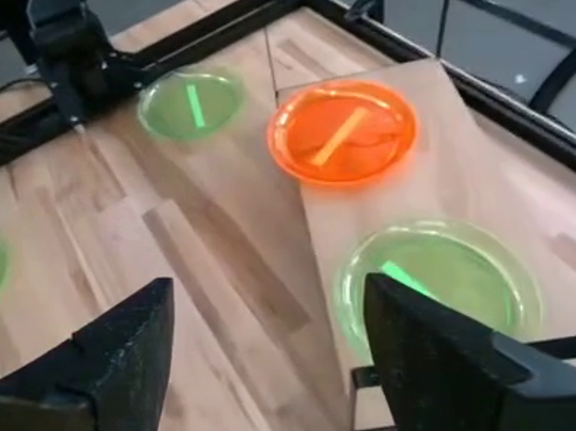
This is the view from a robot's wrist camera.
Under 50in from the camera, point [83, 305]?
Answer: Yes
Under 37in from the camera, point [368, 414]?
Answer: Yes
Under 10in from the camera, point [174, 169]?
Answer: No
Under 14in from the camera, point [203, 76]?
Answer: No
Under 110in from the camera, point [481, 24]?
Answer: Yes
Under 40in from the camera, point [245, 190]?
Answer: Yes
